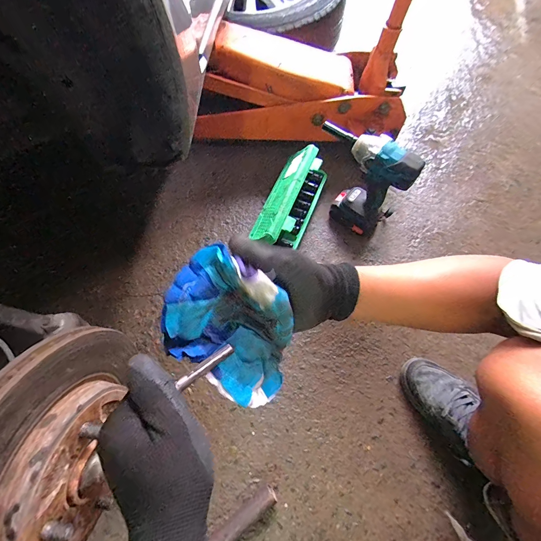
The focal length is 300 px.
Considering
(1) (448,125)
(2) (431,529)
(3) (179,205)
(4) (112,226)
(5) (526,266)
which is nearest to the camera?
(5) (526,266)

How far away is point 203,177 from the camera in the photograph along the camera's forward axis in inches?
31.55

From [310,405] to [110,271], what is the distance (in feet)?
1.73

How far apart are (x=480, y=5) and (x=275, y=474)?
1620 millimetres

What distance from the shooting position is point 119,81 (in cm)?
58.0

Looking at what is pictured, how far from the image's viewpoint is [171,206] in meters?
0.77

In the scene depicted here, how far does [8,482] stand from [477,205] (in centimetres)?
96.3

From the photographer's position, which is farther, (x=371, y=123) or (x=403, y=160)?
(x=371, y=123)

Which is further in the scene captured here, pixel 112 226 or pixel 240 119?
pixel 240 119

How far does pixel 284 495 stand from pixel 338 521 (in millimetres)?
100

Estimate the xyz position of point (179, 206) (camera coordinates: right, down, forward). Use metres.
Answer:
(-0.233, -0.163, 0.766)

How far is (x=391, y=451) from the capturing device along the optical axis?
56.5 cm

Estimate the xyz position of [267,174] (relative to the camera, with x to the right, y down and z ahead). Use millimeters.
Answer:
(-8, -254, 799)

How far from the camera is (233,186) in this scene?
2.631ft

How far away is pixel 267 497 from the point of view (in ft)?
1.68

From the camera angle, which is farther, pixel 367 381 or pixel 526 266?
pixel 367 381

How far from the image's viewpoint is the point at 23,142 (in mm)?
558

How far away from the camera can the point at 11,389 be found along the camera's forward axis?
217 mm

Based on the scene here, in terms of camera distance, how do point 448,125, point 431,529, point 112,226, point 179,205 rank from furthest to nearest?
point 448,125
point 179,205
point 112,226
point 431,529

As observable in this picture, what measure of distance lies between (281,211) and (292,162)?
0.17m

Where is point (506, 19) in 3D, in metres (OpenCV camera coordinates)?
(0.835, -0.889, 1.064)

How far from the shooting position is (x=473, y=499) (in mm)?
532

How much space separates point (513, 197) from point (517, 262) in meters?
0.61
